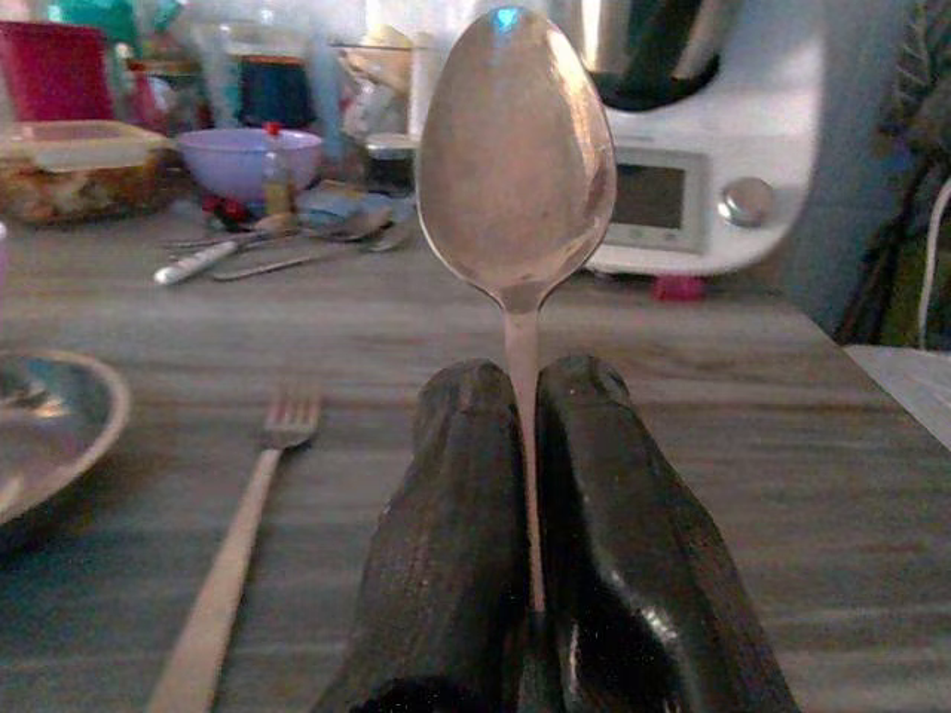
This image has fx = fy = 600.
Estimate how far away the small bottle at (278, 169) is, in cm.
50.6
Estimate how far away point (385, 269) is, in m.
0.45
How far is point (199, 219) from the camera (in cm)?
52.4
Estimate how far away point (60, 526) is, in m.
0.21
